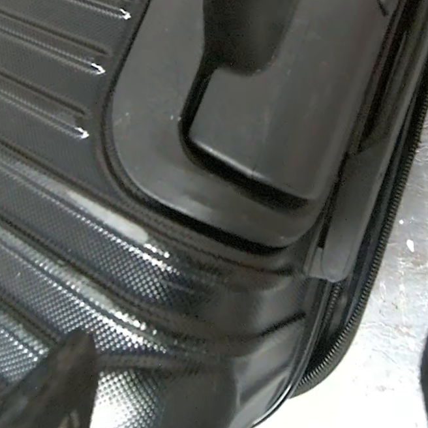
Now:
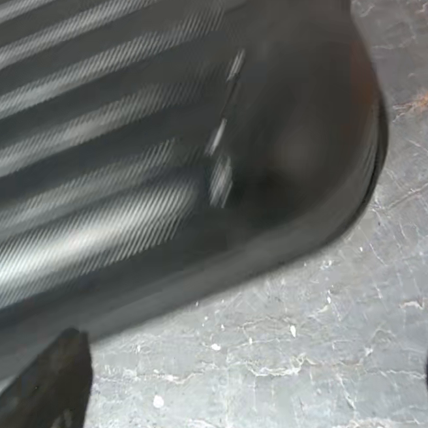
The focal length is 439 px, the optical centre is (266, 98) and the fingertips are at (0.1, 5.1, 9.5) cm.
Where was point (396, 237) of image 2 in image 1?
out of view
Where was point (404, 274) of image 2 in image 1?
out of view
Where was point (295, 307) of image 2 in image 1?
[414, 318]
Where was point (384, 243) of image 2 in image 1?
out of view
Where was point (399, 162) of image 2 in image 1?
out of view
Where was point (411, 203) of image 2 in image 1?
out of view
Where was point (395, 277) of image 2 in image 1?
out of view
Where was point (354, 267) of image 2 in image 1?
out of view
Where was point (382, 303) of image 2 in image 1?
out of view
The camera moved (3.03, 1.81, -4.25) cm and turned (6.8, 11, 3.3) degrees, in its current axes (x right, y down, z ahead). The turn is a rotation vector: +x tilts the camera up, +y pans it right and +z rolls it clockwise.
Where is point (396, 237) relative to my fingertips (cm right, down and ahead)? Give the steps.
Match in image 1: out of view, so can't triangulate
Depth ≈ 32.5 cm
Right of the camera ≈ 9.6 cm
Down from the camera ≈ 9.6 cm
From the fingertips = (right, down, depth) − fingertips = (9.6, 9.6, 32.5) − (0.1, 5.1, 9.5) = (9.5, 4.5, 23.0) cm
Would the fingertips close on that exact spot? no
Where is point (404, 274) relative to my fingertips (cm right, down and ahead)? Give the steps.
Match in image 1: out of view, so can't triangulate
Depth ≈ 31.8 cm
Right of the camera ≈ 10.0 cm
Down from the camera ≈ 11.9 cm
From the fingertips = (right, down, depth) − fingertips = (10.0, 11.9, 31.8) − (0.1, 5.1, 9.5) = (9.9, 6.8, 22.3) cm
Would the fingertips close on that exact spot? no
